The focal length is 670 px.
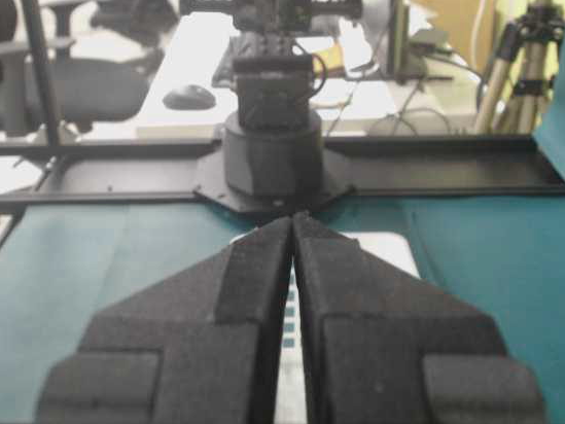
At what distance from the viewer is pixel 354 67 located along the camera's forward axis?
1336 mm

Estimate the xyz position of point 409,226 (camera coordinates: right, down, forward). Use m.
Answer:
(0.143, 0.017, 0.759)

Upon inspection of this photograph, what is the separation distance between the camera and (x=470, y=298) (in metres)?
0.640

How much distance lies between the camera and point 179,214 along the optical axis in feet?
2.578

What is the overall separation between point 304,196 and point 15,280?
32.8 centimetres

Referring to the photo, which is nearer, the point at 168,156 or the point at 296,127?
the point at 296,127

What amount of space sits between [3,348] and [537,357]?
462mm

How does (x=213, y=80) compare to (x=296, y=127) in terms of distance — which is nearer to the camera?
(x=296, y=127)

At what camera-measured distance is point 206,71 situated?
4.477 ft

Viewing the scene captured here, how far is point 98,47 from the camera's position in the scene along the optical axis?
3026 mm

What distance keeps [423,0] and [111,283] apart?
1.948 metres

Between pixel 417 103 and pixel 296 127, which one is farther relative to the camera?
pixel 417 103

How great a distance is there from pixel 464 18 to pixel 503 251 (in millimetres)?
1815

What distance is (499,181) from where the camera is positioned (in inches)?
33.64

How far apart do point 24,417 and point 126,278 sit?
191 millimetres

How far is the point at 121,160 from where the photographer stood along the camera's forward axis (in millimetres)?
921

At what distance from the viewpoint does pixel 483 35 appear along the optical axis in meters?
2.335

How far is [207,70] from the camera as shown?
4.477ft

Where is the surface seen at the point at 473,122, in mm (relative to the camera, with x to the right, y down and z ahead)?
(323, -150, 1135)

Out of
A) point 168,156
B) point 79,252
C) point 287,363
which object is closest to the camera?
point 287,363

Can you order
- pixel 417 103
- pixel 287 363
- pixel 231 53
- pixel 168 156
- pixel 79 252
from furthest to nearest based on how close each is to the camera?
pixel 231 53, pixel 417 103, pixel 168 156, pixel 79 252, pixel 287 363

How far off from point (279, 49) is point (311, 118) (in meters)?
0.088

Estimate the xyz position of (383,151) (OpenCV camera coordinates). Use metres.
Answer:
(0.140, -0.084, 0.935)
